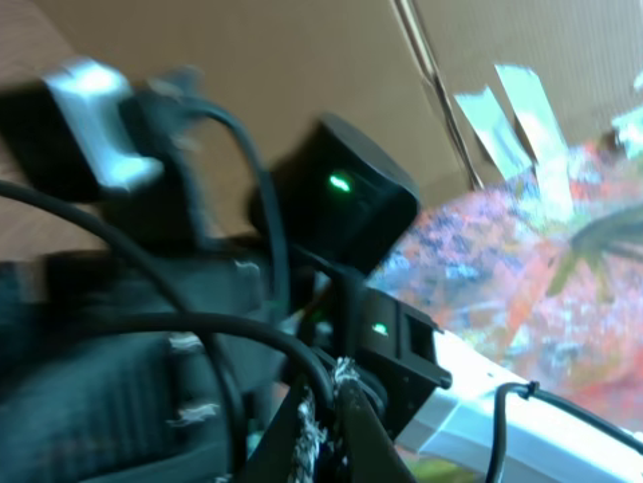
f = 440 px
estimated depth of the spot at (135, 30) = 60.7 centimeters
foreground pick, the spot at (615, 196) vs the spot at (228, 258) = the spot at (228, 258)
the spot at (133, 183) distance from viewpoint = 14.4 centimeters
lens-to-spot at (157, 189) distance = 15.4 centimeters
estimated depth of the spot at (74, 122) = 13.4 centimeters
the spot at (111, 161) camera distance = 14.0 centimeters
